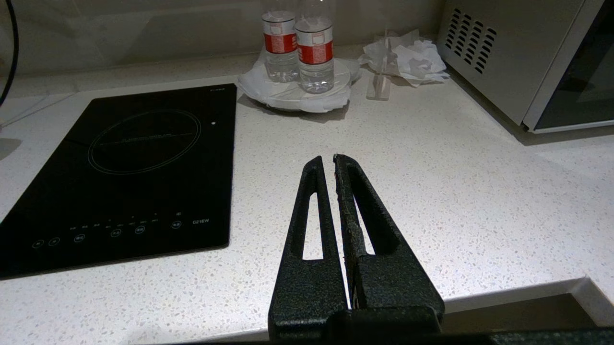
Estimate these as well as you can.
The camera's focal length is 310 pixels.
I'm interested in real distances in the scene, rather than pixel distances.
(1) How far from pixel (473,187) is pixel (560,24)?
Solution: 244mm
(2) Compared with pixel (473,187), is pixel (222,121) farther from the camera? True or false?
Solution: true
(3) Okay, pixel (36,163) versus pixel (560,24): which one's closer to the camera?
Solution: pixel (560,24)
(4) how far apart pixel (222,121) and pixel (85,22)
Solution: 363mm
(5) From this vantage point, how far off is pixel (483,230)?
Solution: 381mm
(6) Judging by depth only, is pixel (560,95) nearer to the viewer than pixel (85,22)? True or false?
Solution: true
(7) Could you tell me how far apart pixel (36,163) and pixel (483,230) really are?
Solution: 688mm
